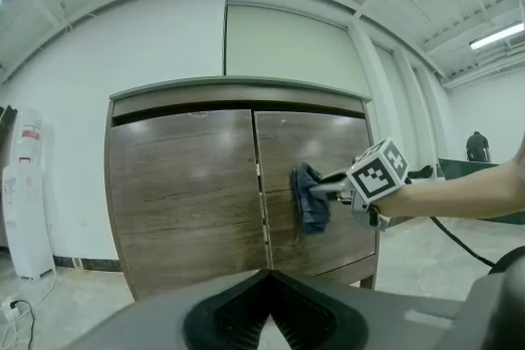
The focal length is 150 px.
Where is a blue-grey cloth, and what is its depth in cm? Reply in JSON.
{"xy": [314, 210], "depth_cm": 32.9}
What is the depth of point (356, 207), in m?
0.244
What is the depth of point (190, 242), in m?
0.311
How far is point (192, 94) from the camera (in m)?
0.295
